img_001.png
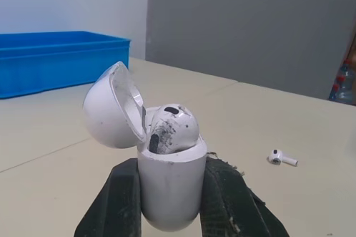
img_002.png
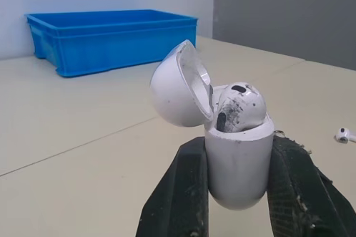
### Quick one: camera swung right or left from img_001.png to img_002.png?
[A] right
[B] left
B

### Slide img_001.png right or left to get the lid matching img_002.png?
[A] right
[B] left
A

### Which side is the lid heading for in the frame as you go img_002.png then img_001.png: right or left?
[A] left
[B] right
A

